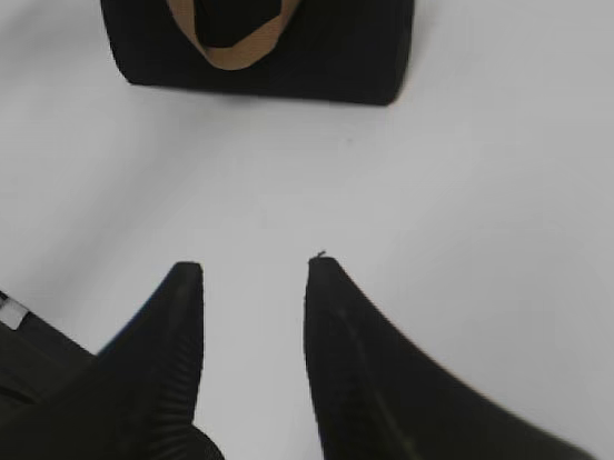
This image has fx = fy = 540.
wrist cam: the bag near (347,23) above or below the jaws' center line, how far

up by 0.7 inches

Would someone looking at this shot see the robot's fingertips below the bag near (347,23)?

yes

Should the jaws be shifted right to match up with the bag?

yes

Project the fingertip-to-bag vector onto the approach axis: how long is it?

12.5 inches

